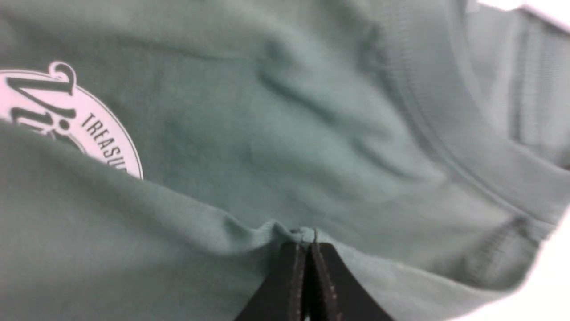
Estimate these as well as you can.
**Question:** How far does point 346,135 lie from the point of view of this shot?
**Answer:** 164 mm

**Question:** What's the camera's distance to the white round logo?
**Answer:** 151 mm

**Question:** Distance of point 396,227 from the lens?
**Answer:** 171 mm

